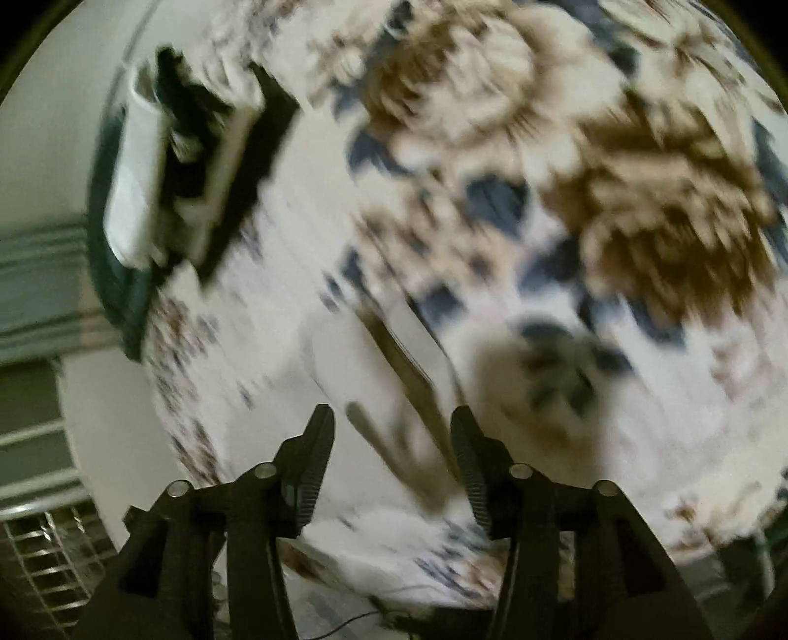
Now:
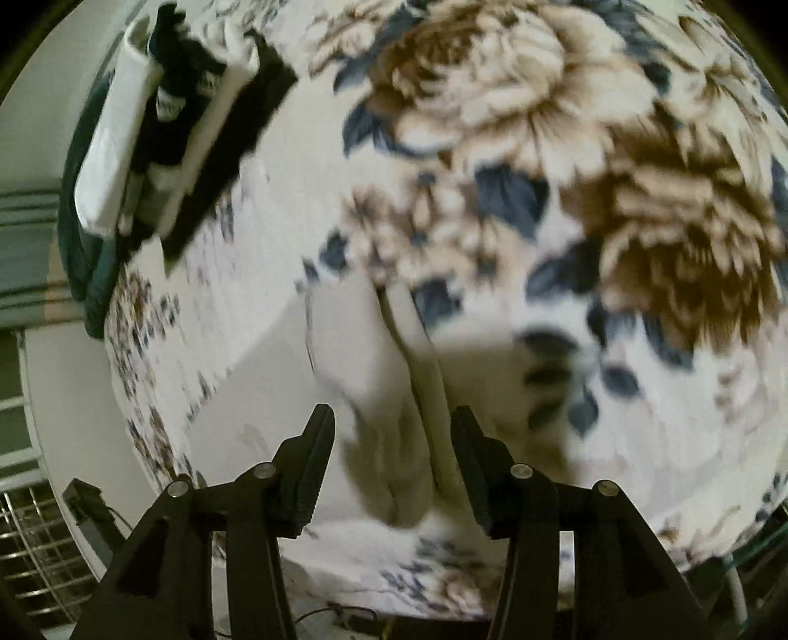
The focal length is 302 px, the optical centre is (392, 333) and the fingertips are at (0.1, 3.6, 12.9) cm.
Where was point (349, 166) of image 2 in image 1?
[355, 188]
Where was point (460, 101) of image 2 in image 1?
[443, 117]
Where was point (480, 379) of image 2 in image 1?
[485, 372]
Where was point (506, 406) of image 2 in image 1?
[510, 395]
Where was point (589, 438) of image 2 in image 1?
[589, 419]
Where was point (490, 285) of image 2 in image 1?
[486, 285]
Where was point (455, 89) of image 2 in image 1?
[438, 107]
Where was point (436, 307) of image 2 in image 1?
[442, 310]
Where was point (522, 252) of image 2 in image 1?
[510, 251]
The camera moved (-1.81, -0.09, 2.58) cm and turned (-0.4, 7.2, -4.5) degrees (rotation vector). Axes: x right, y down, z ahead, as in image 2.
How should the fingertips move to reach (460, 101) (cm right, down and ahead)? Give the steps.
Match in image 1: (443, 117)
Lens distortion: noticeable, but triangulation still works here
Without the rotation = (443, 117) rotated by (0.4, -7.2, 4.5) degrees = (421, 121)
Shift in x = 421 - 460 = -39 px
Pixels from centre = 421 - 392 = 29 px
Depth = (focal length * move right - pixels from centre * move ahead) / shift = (302 * (-1.81) - 29 * 2.58) / (-39) = (-546.62 - 74.82) / (-39) = -621.44 / (-39) = 15.9 cm
Right of the camera ~ 4.7 cm
Down from the camera ~ -16.0 cm
From the fingertips = (right, down, depth) - fingertips = (4.7, -16.0, 15.9) - (0.1, 3.6, 12.9) = (4.6, -19.6, 3.0) cm
Is that point where the fingertips would close? no
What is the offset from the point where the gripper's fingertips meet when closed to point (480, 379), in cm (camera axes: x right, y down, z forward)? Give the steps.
Match in image 1: (485, 372)
Lens distortion: small
Without the rotation = (485, 372) rotated by (0.4, -7.2, 4.5) degrees = (442, 374)
Shift in x = 442 - 480 = -38 px
Pixels from centre = 442 - 392 = 50 px
Depth = (focal length * move right - pixels from centre * move ahead) / shift = (302 * (-1.81) - 50 * 2.58) / (-38) = (-546.62 - 129) / (-38) = -675.62 / (-38) = 17.8 cm
Right of the camera ~ 5.4 cm
Down from the camera ~ 2.8 cm
From the fingertips = (right, down, depth) - fingertips = (5.4, 2.8, 17.8) - (0.1, 3.6, 12.9) = (5.3, -0.8, 4.9) cm
Is that point where the fingertips would close? no
